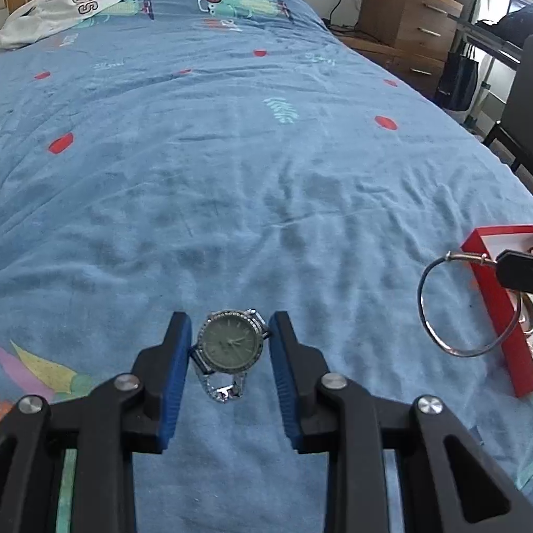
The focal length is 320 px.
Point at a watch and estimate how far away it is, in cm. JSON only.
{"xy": [230, 339], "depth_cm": 11.0}
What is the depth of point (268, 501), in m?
0.17
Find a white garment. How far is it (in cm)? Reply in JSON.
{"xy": [55, 12], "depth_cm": 91.1}
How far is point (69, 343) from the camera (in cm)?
23.2
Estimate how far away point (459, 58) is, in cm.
120.5
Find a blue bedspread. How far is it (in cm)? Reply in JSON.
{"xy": [196, 151], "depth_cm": 39.9}
